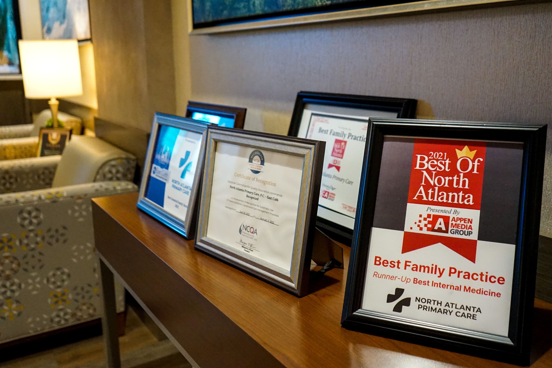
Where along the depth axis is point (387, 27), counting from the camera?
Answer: 1.5 metres.
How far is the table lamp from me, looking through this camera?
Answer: 3.8 metres.
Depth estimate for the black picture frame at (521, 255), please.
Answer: 1.0 metres.
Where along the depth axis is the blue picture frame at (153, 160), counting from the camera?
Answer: 1.8 metres.
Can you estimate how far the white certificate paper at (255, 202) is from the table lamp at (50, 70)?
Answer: 2.9 metres.
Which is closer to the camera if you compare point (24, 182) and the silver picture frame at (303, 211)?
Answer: The silver picture frame at (303, 211).
